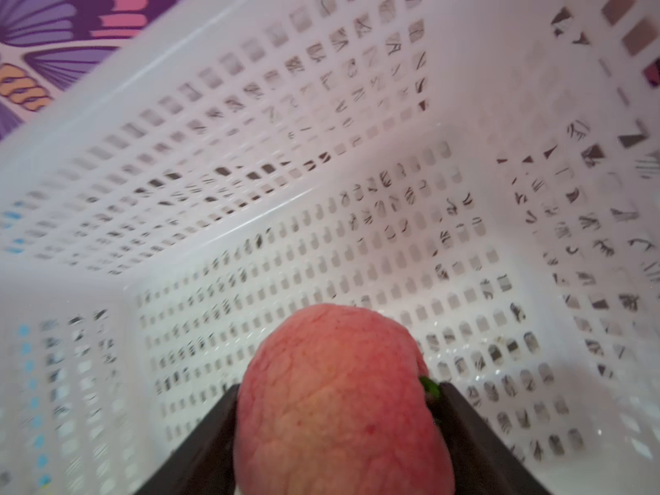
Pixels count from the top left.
The z-distance from the camera to the surface at (422, 143) is 17.1cm.
Checking the surface at (272, 462) against the surface at (154, 388), the one with less depth is the surface at (272, 462).
In the comparison between the surface at (57, 232) and the surface at (116, 418), the closer to the camera is the surface at (57, 232).
The camera's distance to the surface at (157, 346) comes out to 22.2cm.
In this image, the depth of the surface at (609, 443) is roughly 13.1cm.
